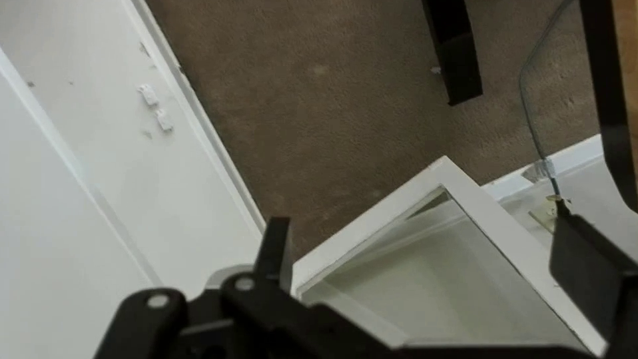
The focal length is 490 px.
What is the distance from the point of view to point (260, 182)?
119.7 centimetres

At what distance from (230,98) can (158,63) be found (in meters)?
0.20

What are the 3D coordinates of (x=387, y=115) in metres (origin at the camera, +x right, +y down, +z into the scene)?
(0.163, -0.153, 1.163)

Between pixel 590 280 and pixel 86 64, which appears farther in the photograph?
pixel 86 64

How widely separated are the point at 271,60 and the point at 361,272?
54.0cm

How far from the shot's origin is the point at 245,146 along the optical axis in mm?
1164

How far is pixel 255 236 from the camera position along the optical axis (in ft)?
3.78

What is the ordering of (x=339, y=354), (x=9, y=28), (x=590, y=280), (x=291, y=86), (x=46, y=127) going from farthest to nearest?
(x=291, y=86)
(x=9, y=28)
(x=46, y=127)
(x=590, y=280)
(x=339, y=354)

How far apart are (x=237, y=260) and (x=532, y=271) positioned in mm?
595

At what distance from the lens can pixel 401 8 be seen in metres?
1.08

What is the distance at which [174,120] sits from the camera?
1001 mm

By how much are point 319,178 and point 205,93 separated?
1.105 feet

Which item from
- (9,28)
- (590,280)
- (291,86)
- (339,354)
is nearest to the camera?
(339,354)

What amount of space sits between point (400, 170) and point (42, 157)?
2.746 ft

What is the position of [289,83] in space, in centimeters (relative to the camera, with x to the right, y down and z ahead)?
(-6.8, -22.1, 112.0)

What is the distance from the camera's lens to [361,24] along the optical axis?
1.09 metres

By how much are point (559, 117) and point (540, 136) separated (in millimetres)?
64

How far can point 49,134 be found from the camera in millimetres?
558

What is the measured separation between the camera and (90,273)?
577mm

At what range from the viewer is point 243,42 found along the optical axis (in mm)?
1081

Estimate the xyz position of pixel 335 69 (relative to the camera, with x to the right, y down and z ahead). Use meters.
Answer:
(0.038, -0.253, 1.116)

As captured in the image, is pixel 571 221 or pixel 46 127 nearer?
pixel 571 221

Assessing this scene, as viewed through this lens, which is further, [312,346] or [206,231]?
[206,231]
